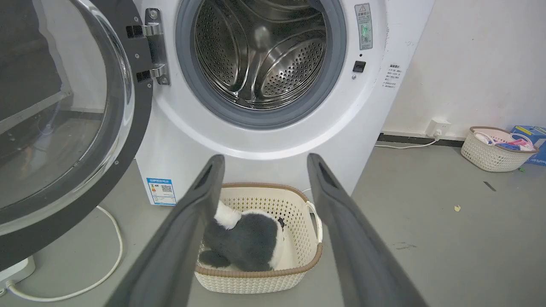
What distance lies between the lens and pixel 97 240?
1.806 feet

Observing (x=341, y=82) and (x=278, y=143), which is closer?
(x=341, y=82)

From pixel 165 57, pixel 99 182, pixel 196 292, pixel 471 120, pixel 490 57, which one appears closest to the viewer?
pixel 99 182

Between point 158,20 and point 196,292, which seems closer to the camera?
point 158,20

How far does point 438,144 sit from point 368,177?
0.637 meters

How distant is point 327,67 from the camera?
0.434 meters

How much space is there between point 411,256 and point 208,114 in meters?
0.706

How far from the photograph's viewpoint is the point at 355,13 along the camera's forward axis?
1.230 feet

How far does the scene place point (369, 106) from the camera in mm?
459

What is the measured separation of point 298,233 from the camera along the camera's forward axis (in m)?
0.558

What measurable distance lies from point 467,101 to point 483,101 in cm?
9.0

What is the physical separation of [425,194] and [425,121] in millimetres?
466

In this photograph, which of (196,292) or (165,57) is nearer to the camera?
(165,57)

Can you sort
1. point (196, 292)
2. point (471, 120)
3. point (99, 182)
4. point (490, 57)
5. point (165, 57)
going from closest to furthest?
point (99, 182) < point (165, 57) < point (196, 292) < point (490, 57) < point (471, 120)

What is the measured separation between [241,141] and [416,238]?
646 mm

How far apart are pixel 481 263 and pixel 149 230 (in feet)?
3.288

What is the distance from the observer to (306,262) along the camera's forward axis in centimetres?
46.4

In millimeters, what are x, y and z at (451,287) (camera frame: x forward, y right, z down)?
(536, 491, 379)

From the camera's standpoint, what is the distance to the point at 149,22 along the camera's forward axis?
376 millimetres

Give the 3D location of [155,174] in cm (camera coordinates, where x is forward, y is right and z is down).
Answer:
(56.0, -31.2, 7.0)

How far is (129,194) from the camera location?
0.691 m

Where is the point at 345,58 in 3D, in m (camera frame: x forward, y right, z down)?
(0.424, 0.153, -0.187)

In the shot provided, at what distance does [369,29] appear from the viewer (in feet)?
1.280
